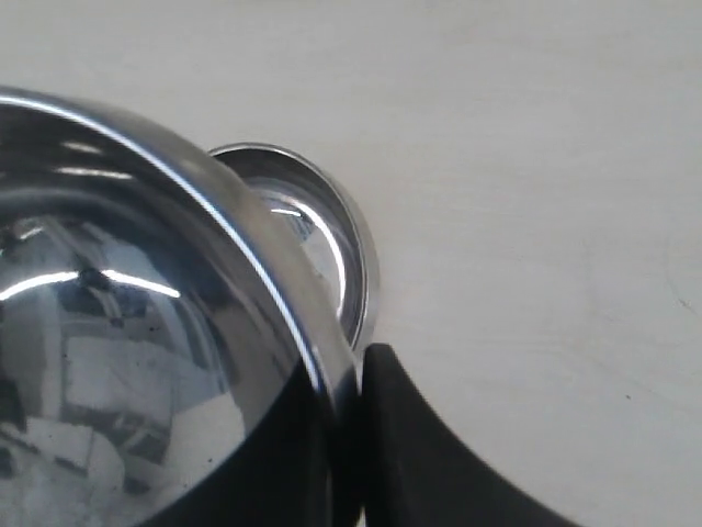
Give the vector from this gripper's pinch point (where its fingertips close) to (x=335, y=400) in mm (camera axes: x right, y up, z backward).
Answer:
(-2, 5, 28)

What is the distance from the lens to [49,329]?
14.2cm

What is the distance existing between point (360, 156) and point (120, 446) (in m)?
0.213

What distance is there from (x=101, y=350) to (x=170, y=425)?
2.6 centimetres

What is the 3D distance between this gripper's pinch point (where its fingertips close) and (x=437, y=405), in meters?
0.175

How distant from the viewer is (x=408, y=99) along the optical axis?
1.006 ft

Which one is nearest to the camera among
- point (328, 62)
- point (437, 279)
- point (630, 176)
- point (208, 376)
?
point (208, 376)

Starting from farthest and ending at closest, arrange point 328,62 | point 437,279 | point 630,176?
point 328,62, point 437,279, point 630,176

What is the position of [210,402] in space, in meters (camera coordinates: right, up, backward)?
(-0.036, -0.041, -0.139)

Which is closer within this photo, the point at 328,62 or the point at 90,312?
the point at 90,312

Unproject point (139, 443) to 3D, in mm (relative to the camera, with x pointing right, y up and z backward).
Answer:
(-54, -51, -140)

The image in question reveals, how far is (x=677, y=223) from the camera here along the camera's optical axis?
0.246 meters

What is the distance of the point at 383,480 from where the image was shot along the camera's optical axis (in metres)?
0.070

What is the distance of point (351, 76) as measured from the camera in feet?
1.061

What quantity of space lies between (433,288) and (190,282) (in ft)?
0.569

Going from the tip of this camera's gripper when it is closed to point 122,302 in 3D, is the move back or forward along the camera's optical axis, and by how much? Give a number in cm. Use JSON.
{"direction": "forward", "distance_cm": 2.1}

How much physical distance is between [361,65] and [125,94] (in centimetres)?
18.6

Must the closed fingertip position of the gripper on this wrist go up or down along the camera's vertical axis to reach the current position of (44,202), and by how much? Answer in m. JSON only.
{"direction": "up", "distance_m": 0.042}

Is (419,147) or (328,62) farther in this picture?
(328,62)

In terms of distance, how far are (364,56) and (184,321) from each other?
0.753 feet

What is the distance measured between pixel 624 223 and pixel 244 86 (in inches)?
9.46

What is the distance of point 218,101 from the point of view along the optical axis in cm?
36.2

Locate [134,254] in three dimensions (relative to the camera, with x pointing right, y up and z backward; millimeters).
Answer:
(-56, -3, -141)

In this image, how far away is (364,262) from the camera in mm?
291

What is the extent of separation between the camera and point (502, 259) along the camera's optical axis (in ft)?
0.905

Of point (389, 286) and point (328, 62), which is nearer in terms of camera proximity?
point (389, 286)

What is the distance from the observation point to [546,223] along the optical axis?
0.269 metres
